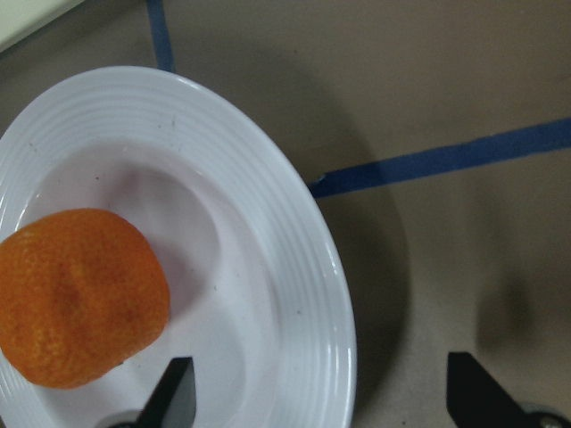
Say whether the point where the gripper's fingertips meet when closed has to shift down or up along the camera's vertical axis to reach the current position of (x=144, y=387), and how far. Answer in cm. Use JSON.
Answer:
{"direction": "down", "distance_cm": 3.4}

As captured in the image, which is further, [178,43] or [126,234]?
[178,43]

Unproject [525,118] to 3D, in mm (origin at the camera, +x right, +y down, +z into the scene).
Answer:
(83, -33, 144)

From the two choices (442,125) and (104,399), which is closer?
(442,125)

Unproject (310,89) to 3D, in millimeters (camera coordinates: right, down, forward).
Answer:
(10, -53, 175)

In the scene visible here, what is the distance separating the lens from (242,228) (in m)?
0.169

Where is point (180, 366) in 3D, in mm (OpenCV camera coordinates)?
(-35, 50, 137)

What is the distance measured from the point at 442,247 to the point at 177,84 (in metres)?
0.120

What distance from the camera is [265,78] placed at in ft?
0.601

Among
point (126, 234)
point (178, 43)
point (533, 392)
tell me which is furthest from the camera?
point (178, 43)

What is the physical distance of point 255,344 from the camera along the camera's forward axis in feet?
0.603

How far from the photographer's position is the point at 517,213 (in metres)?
0.147

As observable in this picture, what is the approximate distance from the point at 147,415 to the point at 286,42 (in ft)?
0.488

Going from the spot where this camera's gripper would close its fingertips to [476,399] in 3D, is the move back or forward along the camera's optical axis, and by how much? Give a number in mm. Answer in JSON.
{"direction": "back", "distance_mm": 38}

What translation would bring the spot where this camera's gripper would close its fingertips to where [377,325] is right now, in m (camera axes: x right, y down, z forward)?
(0.026, -0.011, 0.011)

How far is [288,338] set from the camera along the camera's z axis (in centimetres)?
15.9

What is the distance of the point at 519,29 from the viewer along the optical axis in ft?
0.468

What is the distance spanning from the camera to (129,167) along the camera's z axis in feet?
0.630

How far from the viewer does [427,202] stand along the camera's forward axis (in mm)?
159

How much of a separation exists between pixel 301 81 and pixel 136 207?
3.96 inches

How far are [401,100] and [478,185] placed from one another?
43mm

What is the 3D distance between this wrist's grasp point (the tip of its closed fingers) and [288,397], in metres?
0.019

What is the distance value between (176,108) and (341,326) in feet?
0.342

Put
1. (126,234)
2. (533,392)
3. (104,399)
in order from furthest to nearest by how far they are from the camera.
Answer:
(104,399), (126,234), (533,392)

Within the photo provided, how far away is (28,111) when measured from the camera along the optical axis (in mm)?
197

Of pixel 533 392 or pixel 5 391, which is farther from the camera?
pixel 5 391

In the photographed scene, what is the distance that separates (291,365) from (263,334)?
23 millimetres
